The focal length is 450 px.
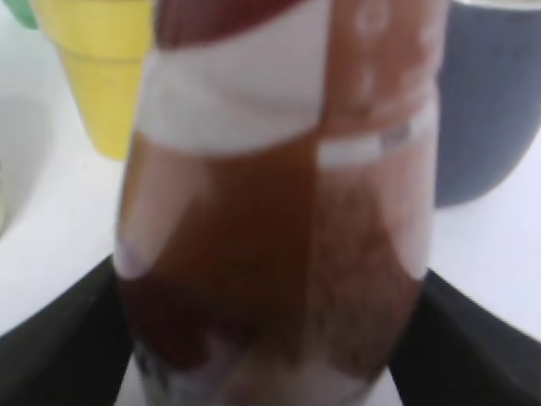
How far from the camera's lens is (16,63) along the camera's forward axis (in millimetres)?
241

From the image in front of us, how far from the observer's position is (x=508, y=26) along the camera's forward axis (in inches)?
4.99

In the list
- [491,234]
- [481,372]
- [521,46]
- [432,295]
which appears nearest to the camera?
[481,372]

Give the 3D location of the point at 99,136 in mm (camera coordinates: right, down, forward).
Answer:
(-71, -27, 186)

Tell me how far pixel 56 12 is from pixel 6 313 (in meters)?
0.096

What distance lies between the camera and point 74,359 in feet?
0.274

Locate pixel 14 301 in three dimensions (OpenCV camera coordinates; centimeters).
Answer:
(-8.1, 3.1, 14.5)

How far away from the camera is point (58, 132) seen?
20.3cm

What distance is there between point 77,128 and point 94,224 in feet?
0.199

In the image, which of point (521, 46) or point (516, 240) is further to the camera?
point (516, 240)

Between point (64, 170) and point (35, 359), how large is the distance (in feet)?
0.424

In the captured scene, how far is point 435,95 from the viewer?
0.142 m

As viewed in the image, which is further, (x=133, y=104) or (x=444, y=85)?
(x=133, y=104)

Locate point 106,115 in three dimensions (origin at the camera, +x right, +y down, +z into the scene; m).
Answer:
(-0.063, -0.034, 0.175)

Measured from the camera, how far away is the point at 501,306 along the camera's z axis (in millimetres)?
157

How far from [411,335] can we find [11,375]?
7.6 cm

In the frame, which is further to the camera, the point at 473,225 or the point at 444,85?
the point at 473,225

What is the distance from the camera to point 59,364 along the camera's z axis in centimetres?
7.8

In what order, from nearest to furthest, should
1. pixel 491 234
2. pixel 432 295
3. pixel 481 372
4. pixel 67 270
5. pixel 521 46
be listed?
pixel 481 372 < pixel 432 295 < pixel 521 46 < pixel 67 270 < pixel 491 234

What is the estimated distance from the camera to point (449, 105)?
14.5 cm

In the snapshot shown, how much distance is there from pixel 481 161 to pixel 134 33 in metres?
0.126

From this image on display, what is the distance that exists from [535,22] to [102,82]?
0.139 meters

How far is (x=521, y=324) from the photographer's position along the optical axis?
153 mm
